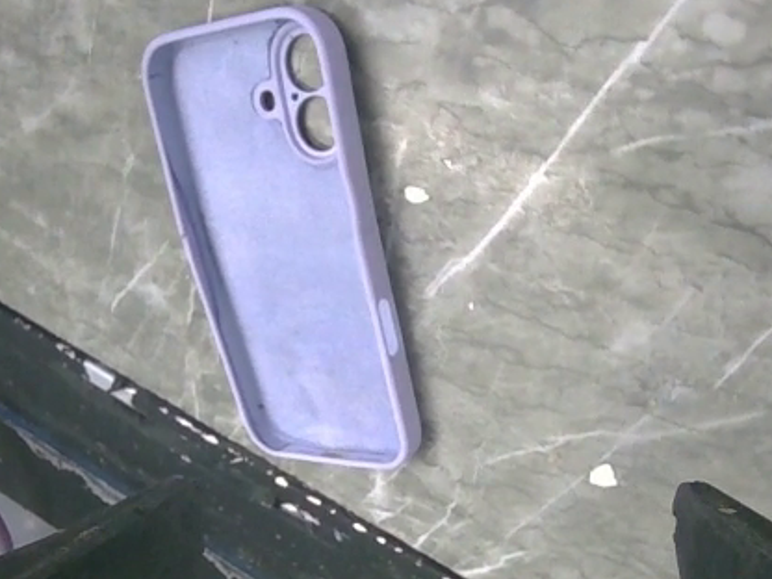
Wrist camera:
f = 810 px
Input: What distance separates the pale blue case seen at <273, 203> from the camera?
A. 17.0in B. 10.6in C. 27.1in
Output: B. 10.6in
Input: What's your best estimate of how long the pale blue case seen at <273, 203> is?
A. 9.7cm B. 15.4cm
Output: B. 15.4cm
